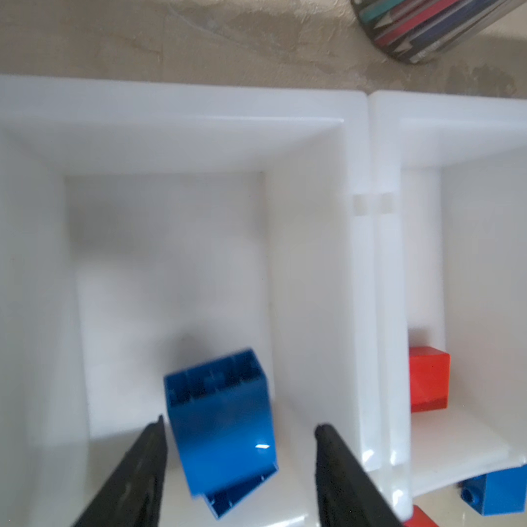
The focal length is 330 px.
Query: With zero at the image's left edge, would a horizontal ruler reading at the small blue plastic brick at x=496, y=492 exceed one at the blue lego at x=217, y=393?
(A) no
(B) yes
Result: (B)
Query: Moving the center of a region of interest from the blue lego at x=217, y=393 over to the small blue plastic brick at x=496, y=492, is the horizontal move to the left or right?
(A) left
(B) right
Result: (B)
Query: If a portrait-mode effect kept the foreground crisp and blurred the background, which of the small blue plastic brick at x=496, y=492 or the blue lego at x=217, y=393 would end up sharper?
(A) the blue lego
(B) the small blue plastic brick
Result: (A)
Query: Should the photographer's focus distance for the blue lego at x=217, y=393 be set nearer or farther compared with that for the small blue plastic brick at x=496, y=492?
(A) nearer
(B) farther
Result: (A)
